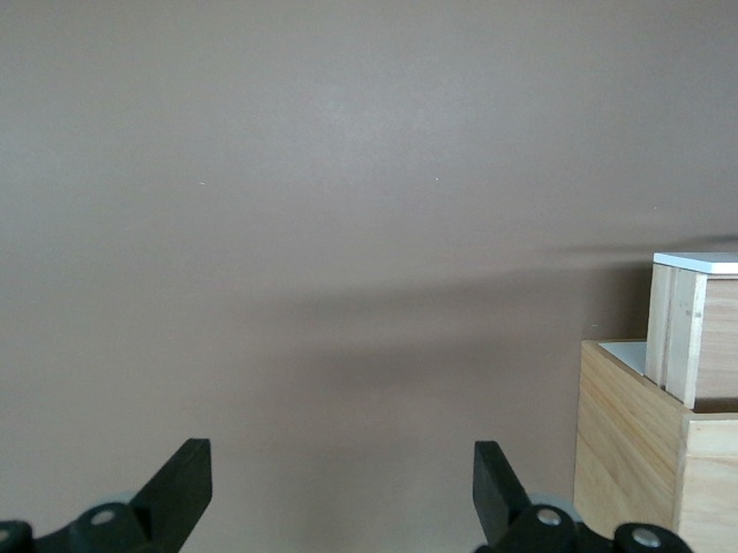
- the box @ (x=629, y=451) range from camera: 45 cm
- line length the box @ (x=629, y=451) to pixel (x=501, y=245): 26 cm
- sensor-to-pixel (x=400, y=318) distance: 56 cm
